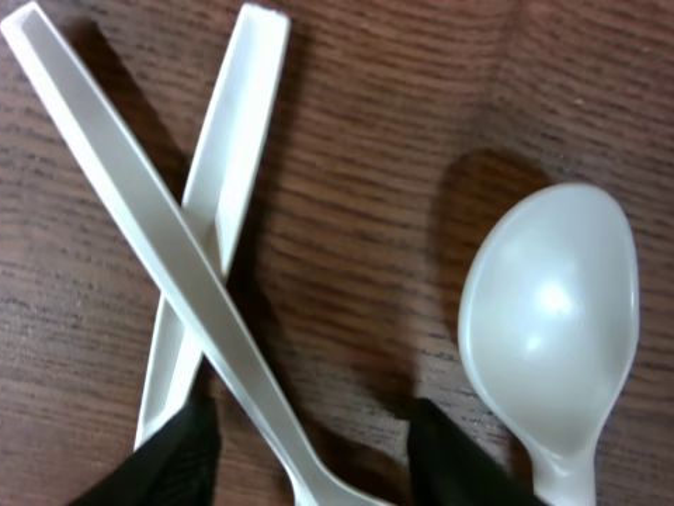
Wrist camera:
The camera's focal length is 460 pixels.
1. Is the spot at pixel (655, 198) in excess of 4 cm from the lens?
Yep
2. The spot at pixel (44, 347) from the spot at pixel (104, 357), distance?
1.3 cm
3. Could you work out the distance between the spot at pixel (10, 179) and the spot at pixel (527, 401)?
10.7 cm
4. Would you say the spot at pixel (44, 347) lies more than 6 cm from where the camera is?
Yep
5. what is distance of the spot at pixel (104, 357) to the camera
9.3 cm
6. Tell me if the spot at pixel (270, 442) is beyond 19 cm from the camera.
Nope
